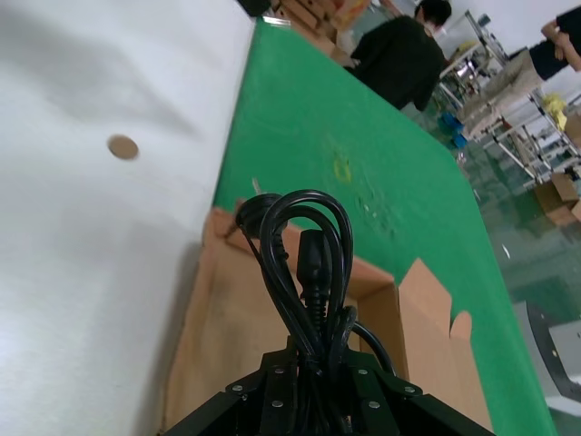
**Question:** please estimate depth for the point at (197, 324)
In m, please. A rough figure will do. Digits only.
**Answer:** 0.27

**Question:** Where along the depth axis is the point at (500, 164), counting from the camera in m? A rough figure will do. Digits only.
**Answer:** 4.38

**Question:** The point at (157, 126) and the point at (538, 289): which of them is farther from the lens?
**Answer:** point at (538, 289)

**Question:** Which is farther away in this picture, the point at (493, 194) or the point at (167, 292)?
**Answer:** point at (493, 194)

**Question:** The point at (280, 302) is how far from the camera in m? A rough figure will do. Digits only.
**Answer:** 0.14

**Question:** How far is the point at (167, 292) located from the point at (493, 194) in m? A rough figure will do. Digits only.
**Answer:** 4.05

